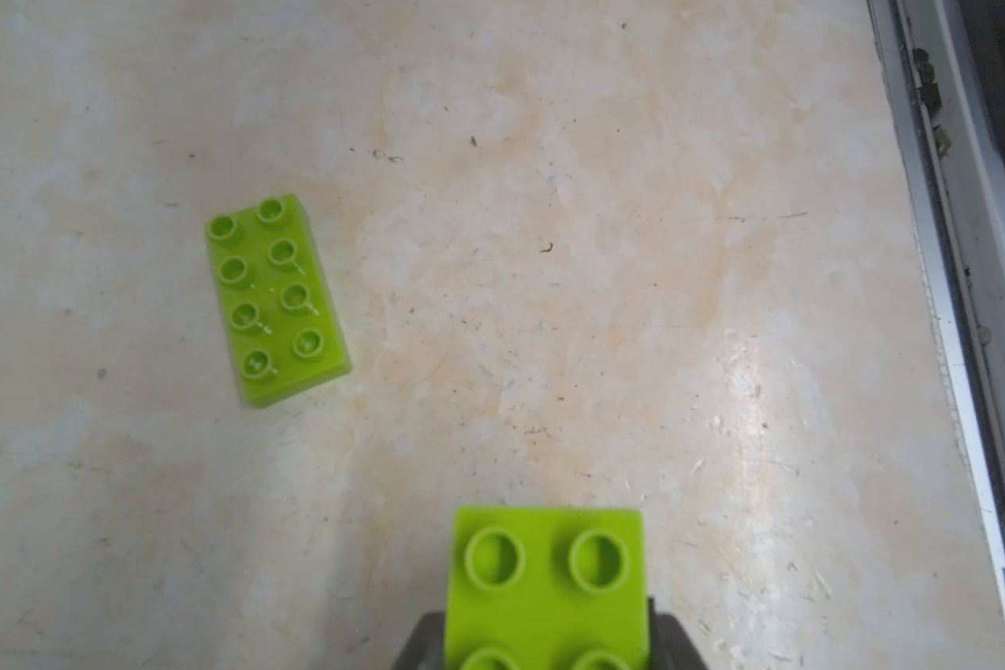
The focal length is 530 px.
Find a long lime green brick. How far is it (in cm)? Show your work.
Location: (548, 623)
Edges: (445, 640), (648, 640)
Apparent span = 648 - 445 = 203 px
Physical span ≈ 3.0 cm
Distance from the camera = focal length · physical span / apparent span = 530 · 3.0 / 203 = 7.8 cm
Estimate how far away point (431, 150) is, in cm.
19.8
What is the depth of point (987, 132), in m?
0.21
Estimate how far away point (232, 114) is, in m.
0.20
